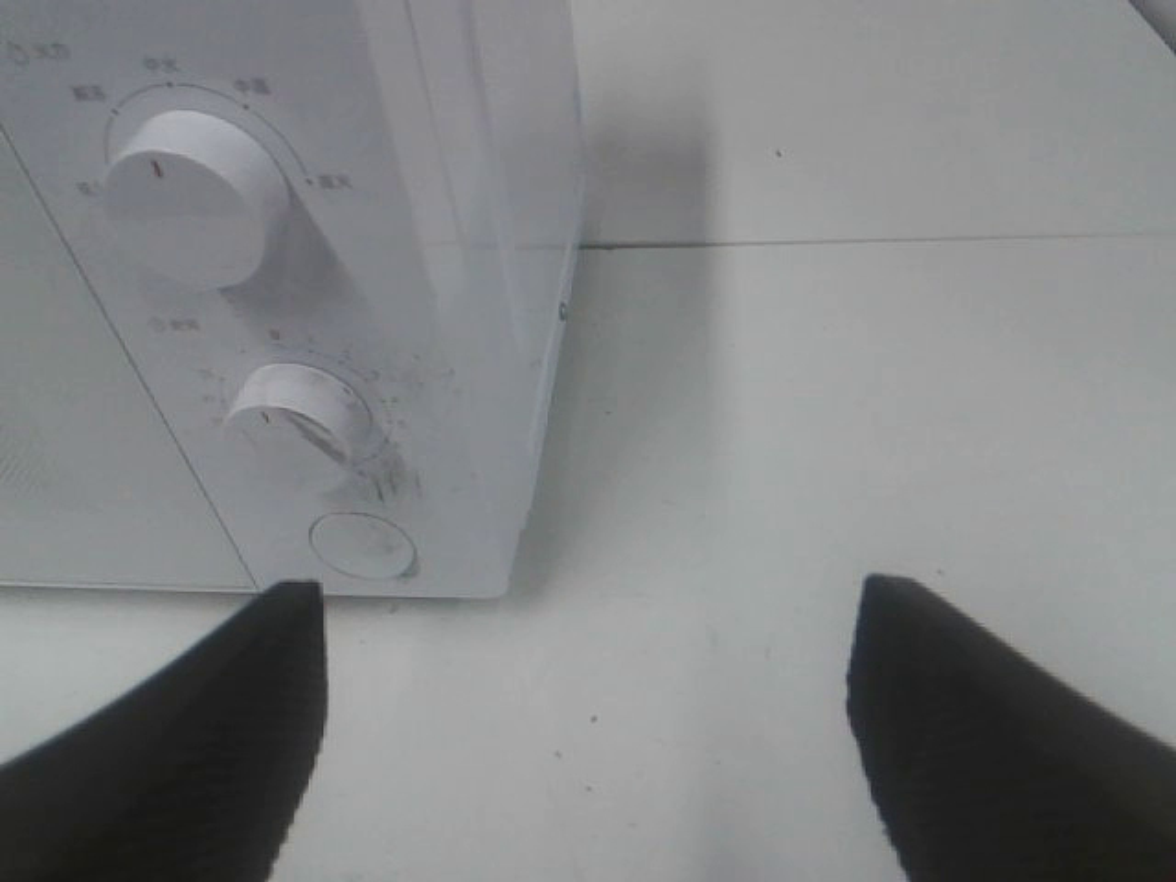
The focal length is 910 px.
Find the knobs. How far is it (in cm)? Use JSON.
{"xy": [186, 184], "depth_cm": 20.2}
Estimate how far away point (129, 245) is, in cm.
21.4
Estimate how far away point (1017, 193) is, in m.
0.522
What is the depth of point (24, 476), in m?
0.307
